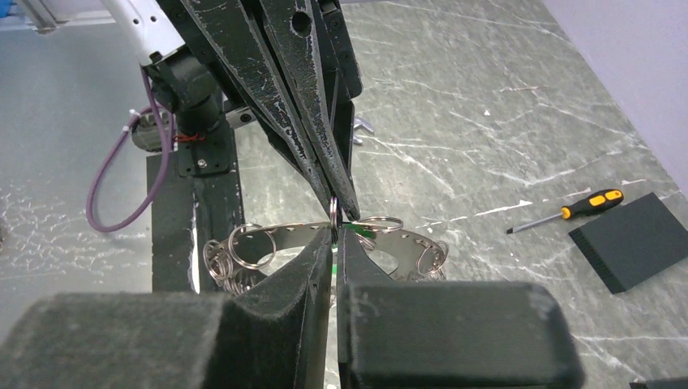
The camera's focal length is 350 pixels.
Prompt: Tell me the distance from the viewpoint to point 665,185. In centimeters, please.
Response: 58.6 centimeters

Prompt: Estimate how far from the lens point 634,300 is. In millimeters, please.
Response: 490 millimeters

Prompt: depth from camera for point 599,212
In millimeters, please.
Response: 539 millimeters

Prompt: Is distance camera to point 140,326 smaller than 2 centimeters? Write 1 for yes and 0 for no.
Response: 0

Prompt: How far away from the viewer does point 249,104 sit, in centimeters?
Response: 15.1 centimeters

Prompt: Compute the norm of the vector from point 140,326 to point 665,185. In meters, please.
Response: 0.781 meters

